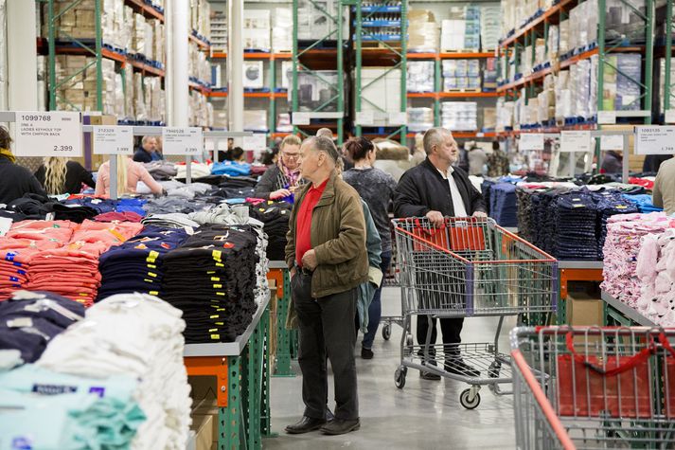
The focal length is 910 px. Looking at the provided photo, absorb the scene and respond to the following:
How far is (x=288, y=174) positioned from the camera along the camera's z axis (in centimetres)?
801

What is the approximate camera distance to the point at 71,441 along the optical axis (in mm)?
1825

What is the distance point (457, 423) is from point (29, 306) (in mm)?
4092

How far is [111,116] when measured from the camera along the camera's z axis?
1169 centimetres

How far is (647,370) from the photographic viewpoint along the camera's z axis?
2.90 m

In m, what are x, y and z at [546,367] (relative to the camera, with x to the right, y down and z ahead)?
(0.74, 0.50, 3.23)

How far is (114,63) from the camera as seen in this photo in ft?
43.1

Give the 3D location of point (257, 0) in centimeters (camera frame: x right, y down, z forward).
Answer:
(-211, -588, 2395)

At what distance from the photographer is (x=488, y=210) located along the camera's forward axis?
11.3 m

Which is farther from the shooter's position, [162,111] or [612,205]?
[162,111]

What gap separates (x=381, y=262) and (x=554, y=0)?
27.6ft

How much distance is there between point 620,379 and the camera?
2.91 metres

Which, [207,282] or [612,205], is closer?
[207,282]

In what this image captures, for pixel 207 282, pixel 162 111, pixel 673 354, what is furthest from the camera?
pixel 162 111

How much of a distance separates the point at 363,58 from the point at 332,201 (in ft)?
35.0

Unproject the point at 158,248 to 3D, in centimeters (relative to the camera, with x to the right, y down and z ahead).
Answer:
(-81, 11, 411)

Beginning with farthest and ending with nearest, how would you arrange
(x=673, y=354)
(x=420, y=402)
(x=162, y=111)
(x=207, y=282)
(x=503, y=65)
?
(x=503, y=65) > (x=162, y=111) > (x=420, y=402) > (x=207, y=282) > (x=673, y=354)

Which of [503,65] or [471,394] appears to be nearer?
[471,394]

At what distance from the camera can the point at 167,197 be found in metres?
7.54

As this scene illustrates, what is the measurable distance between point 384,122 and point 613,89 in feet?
12.9

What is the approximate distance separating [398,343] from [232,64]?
11.1 meters

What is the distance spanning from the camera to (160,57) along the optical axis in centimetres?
1639

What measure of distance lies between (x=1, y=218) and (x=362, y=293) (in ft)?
7.49
